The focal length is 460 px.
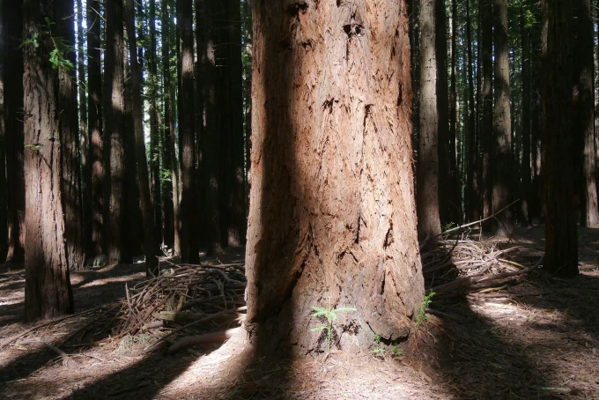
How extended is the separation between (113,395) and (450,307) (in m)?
3.37

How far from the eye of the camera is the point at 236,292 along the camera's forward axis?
5238mm

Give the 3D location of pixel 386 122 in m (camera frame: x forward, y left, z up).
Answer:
(3.38, -0.64, 0.57)

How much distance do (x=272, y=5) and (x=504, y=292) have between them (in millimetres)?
4347

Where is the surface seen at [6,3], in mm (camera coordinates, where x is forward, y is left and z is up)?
(13356, 8203, 5522)

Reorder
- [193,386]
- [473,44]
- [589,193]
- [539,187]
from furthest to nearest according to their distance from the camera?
[473,44] → [539,187] → [589,193] → [193,386]

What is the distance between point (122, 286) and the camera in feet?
31.3

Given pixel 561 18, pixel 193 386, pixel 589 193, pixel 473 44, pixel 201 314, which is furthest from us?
pixel 473 44

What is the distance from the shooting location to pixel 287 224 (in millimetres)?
3383

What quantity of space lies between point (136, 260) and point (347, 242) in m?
14.4

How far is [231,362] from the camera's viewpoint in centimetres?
343

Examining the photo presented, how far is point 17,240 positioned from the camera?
49.4 feet

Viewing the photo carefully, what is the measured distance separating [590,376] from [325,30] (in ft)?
10.2

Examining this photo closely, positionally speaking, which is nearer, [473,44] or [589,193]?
[589,193]

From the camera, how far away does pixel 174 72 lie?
1116 inches

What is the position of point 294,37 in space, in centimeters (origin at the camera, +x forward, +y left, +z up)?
(333, 3, 116)

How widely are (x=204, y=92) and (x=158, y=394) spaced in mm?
10884

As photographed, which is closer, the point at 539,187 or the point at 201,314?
the point at 201,314

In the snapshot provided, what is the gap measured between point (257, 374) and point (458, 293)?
9.44 feet

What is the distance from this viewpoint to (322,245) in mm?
3295

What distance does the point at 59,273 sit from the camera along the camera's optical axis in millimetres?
6482

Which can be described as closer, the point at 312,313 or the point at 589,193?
the point at 312,313

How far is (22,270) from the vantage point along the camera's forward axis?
14203mm
